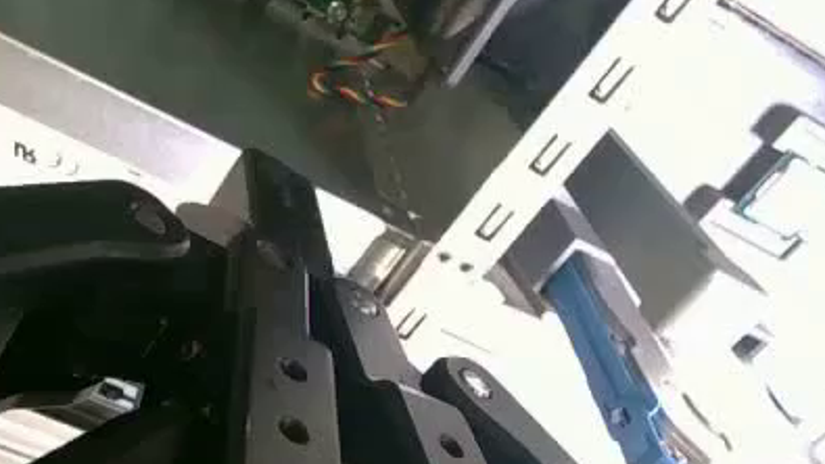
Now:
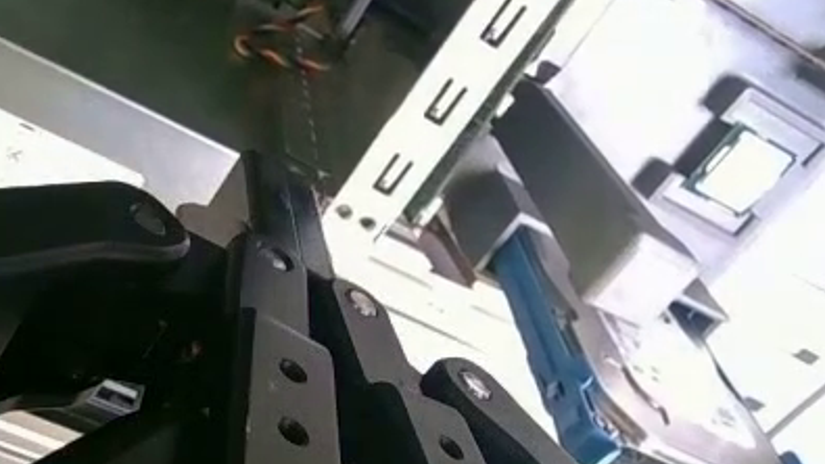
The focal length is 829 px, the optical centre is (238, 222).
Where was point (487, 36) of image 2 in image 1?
[595, 93]
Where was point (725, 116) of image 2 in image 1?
[776, 143]
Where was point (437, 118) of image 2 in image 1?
[541, 169]
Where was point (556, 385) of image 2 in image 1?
[621, 412]
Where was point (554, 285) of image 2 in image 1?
[612, 311]
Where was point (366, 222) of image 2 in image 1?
[465, 267]
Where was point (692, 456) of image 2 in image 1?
out of view
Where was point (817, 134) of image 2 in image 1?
out of view
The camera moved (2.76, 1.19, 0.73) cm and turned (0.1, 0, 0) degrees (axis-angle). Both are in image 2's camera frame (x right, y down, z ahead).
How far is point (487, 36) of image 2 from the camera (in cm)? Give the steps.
Match in image 1: (595, 93)
Lens distortion: small
Without the rotation = (595, 93) rotated by (-0.1, 0, 0) degrees = (595, 94)
Parallax in x = 595 − 487 = 108 px
Pixels from centre = 595 − 238 = 357 px
Depth = (focal length × move right − pixels from centre × move ahead) / parallax = (829 × 2.76 − 357 × 0.73) / 108 = (2288.04 − 260.61) / 108 = 2027.43 / 108 = 18.8 cm
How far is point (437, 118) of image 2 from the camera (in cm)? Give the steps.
Match in image 1: (541, 169)
Lens distortion: small
Without the rotation = (541, 169) rotated by (-0.1, 0, 0) degrees = (541, 170)
Parallax in x = 541 − 437 = 104 px
Pixels from centre = 541 − 238 = 303 px
Depth = (focal length × move right − pixels from centre × move ahead) / parallax = (829 × 2.76 − 303 × 0.73) / 104 = (2288.04 − 221.19) / 104 = 2066.85 / 104 = 19.9 cm
